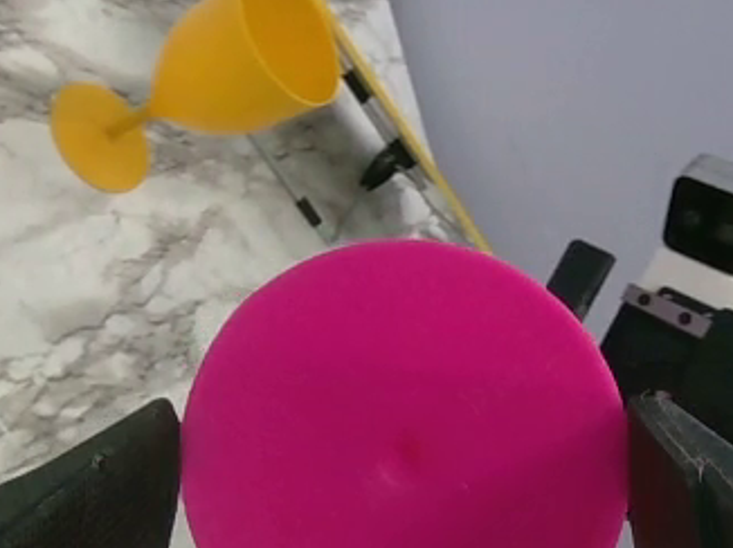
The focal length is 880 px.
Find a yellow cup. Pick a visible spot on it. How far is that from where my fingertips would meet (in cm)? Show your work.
Where the fingertips would meet: pixel (403, 418), depth ≈ 14.9 cm
Yellow cup: pixel (250, 55), depth ≈ 45.9 cm
Forward = object depth − fingertip depth = 45.9 − 14.9 = 31.0 cm
Right of the fingertips ≈ -9.5 cm
Down from the fingertips ≈ -15.1 cm
Total distance = √(forward² + right² + down²) = √(31.0² + (-9.5)² + (-15.1)²) = 35.8 cm
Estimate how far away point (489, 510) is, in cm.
13.5
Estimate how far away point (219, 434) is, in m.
0.14
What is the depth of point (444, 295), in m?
0.14
